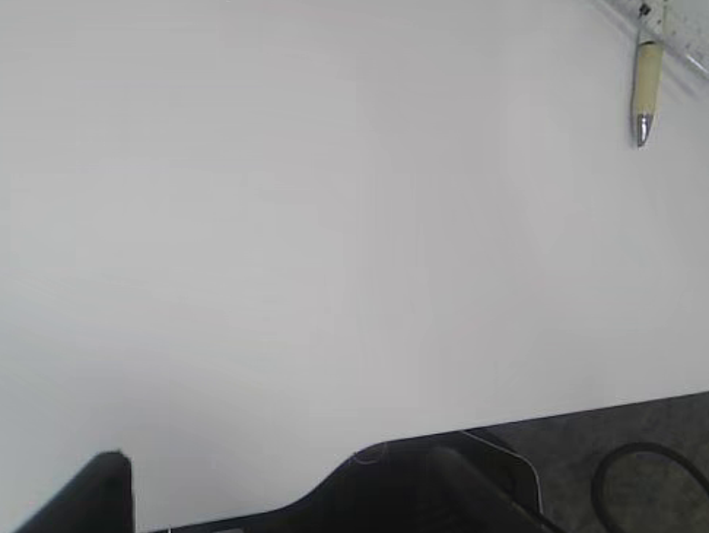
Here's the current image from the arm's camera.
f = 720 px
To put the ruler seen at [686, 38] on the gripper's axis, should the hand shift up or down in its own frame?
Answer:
Up.
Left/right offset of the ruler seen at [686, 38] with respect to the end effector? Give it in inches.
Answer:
8.7 in to the right.
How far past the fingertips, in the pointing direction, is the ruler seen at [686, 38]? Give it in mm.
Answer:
Around 315 mm.
